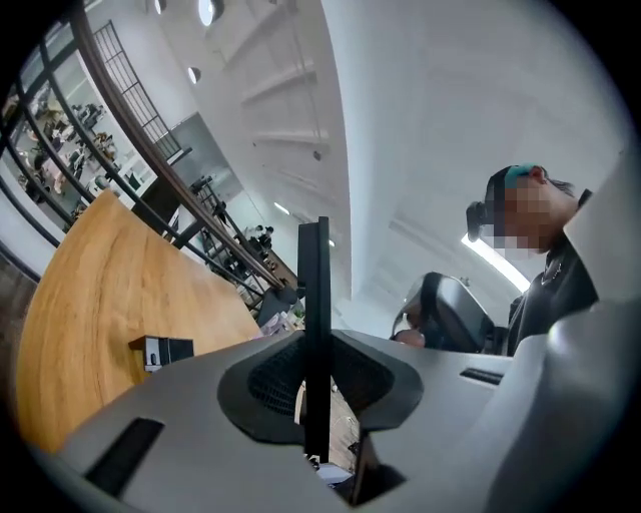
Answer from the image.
Depth-wise, which is further back, the spot at pixel (186, 175) or the spot at pixel (182, 283)? Answer in a sentence.
As for the spot at pixel (186, 175) and the spot at pixel (182, 283), the farther away is the spot at pixel (186, 175).

Depth-wise, which is further back, the spot at pixel (343, 184) or the spot at pixel (432, 209)? Answer in a sentence.
As for the spot at pixel (343, 184) and the spot at pixel (432, 209), the farther away is the spot at pixel (432, 209).

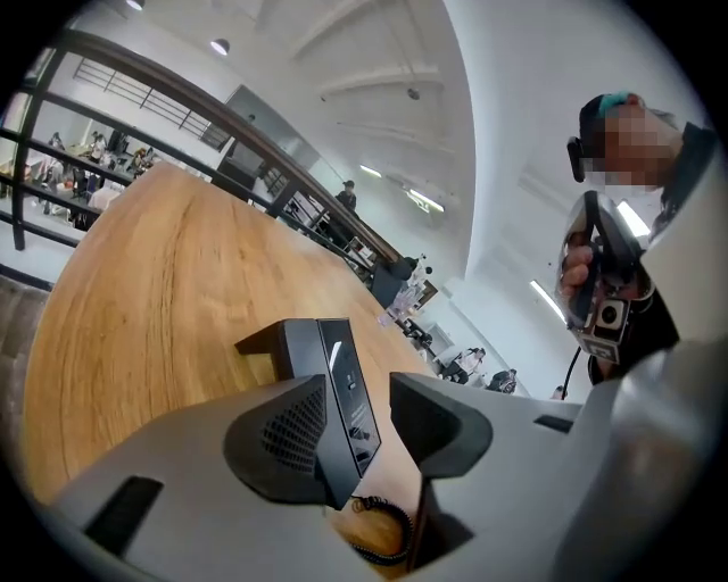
Depth-wise, which is further back, the spot at pixel (466, 267) or the untouched telephone at (340, 381)? Answer in a sentence.
As for the spot at pixel (466, 267) and the untouched telephone at (340, 381), the farther away is the spot at pixel (466, 267).

Depth-wise, which is further back, the spot at pixel (443, 330) or the spot at pixel (211, 324)? Answer in a sentence.
As for the spot at pixel (443, 330) and the spot at pixel (211, 324), the farther away is the spot at pixel (443, 330).

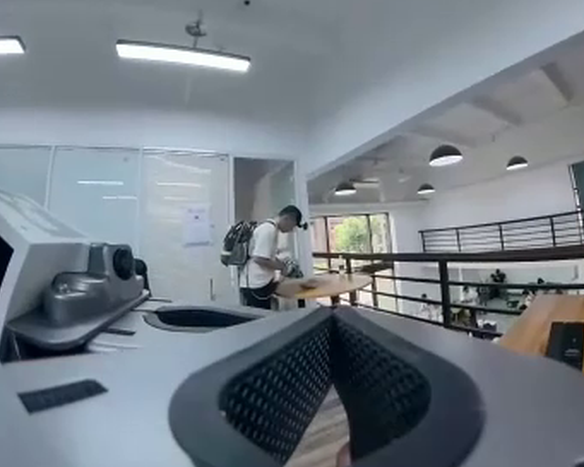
Depth-wise, which is further back, the spot at pixel (204, 139) or the spot at pixel (449, 94)? Answer in a sentence.
As for the spot at pixel (204, 139) and the spot at pixel (449, 94), the farther away is the spot at pixel (204, 139).

Depth-wise, which is further back, the spot at pixel (447, 2) or the spot at pixel (365, 17)? Answer in a sentence.
As for the spot at pixel (447, 2) and the spot at pixel (365, 17), the farther away is the spot at pixel (365, 17).

